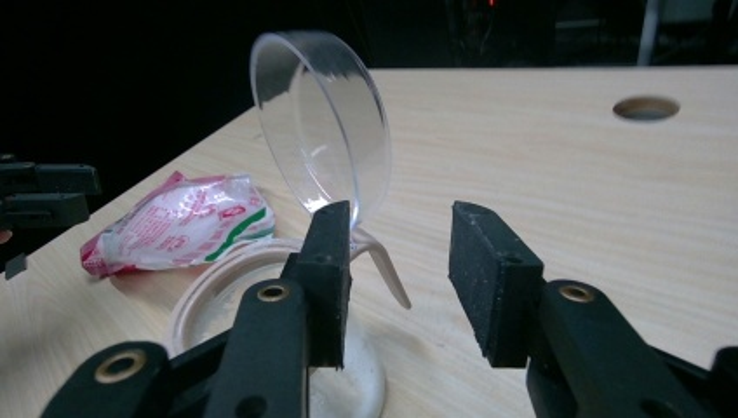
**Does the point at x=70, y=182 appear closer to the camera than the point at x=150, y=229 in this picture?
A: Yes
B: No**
A

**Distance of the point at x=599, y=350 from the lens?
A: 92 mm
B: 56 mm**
B

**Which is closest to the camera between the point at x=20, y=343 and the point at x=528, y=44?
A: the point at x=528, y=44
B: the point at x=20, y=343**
B

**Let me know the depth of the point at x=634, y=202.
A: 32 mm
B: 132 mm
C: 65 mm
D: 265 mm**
D

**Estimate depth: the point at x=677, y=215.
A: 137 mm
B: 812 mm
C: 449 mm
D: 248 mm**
D

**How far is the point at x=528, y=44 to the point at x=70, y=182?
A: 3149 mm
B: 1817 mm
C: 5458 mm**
B

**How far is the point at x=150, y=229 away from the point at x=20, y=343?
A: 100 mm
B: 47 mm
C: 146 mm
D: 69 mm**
C

